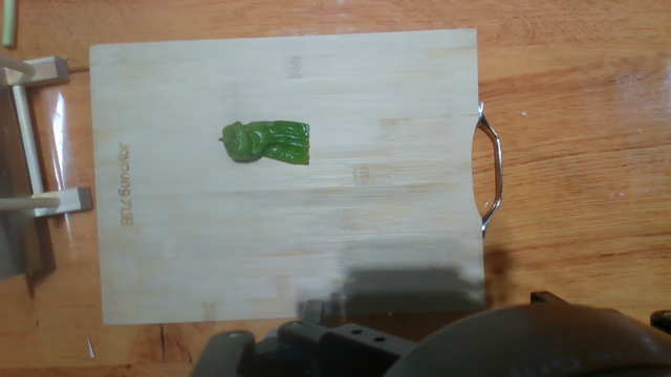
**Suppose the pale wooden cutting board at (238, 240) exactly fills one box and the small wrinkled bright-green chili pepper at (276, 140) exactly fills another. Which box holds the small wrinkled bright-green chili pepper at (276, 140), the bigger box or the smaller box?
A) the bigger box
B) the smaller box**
B

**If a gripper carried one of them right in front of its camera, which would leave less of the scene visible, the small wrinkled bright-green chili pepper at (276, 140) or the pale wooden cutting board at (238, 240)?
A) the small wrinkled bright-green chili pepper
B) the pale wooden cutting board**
B

